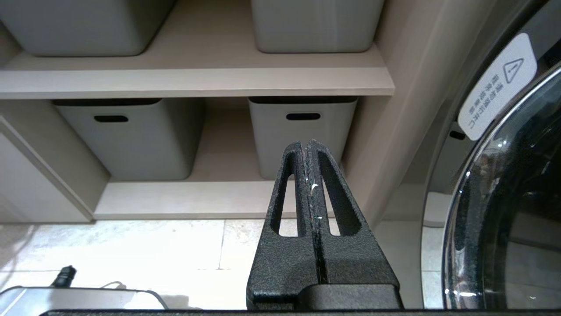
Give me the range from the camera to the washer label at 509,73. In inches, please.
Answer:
I'd say 9.5 in.
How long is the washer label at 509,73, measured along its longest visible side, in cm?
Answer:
Roughly 9.5 cm.
